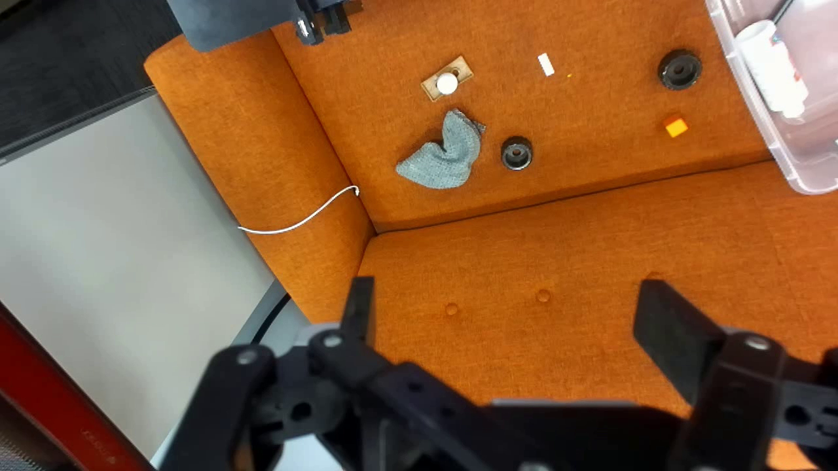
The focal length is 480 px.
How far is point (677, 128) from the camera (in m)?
0.850
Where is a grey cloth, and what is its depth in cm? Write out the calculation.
Location: (437, 167)
Opposite edges: (420, 184), (479, 123)
Span in the image = √((479 - 420)² + (184 - 123)²) = 85 px
Actual span ≈ 16.5 cm
Depth = focal length × actual span / span in the image = 480 × 16.5 / 85 = 93.2 cm
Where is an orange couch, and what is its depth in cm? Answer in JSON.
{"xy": [507, 259], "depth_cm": 92.8}
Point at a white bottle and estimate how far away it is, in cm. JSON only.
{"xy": [778, 80], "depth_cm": 75.8}
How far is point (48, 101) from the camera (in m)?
1.862
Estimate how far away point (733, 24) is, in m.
0.765
